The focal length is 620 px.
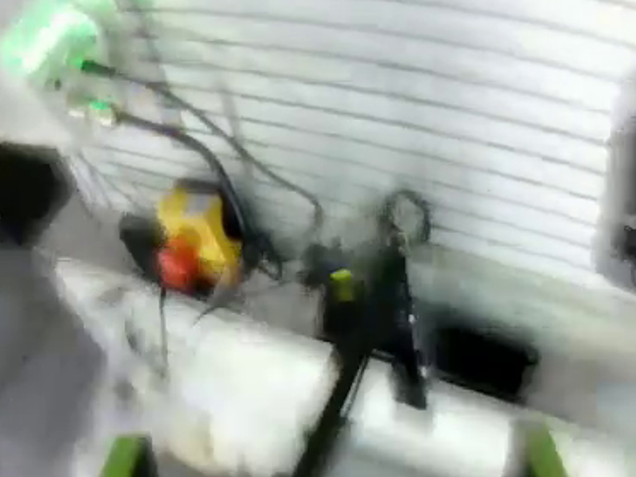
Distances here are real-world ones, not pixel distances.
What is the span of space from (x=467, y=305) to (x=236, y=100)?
1.038ft

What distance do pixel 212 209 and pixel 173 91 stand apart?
0.139 meters

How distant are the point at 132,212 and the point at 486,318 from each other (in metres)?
0.470

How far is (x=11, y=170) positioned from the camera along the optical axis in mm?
1834

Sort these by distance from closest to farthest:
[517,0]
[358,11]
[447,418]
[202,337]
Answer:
[517,0]
[358,11]
[447,418]
[202,337]

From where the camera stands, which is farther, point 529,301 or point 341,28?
point 529,301

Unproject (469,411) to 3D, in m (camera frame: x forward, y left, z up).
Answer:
(0.629, -0.161, -0.180)

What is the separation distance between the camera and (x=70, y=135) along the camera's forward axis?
584 mm

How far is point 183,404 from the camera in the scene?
1.037m

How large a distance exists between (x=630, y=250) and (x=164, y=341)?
61.8 centimetres

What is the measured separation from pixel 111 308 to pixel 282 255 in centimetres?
26.5

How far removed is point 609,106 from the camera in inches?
15.71

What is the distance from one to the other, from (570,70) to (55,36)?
16.86 inches

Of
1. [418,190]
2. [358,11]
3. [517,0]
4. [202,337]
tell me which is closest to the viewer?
[517,0]

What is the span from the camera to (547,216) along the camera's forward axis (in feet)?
1.660

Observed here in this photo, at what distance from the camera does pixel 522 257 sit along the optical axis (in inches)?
21.88

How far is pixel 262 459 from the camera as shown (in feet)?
3.615

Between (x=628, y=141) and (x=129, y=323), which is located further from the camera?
(x=129, y=323)

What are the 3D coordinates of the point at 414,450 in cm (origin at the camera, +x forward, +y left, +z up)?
(75.5, -12.4, -26.7)

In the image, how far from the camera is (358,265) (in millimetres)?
628

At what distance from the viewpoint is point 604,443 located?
56.3 centimetres

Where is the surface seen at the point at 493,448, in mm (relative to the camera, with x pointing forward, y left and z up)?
(667, -202, -237)
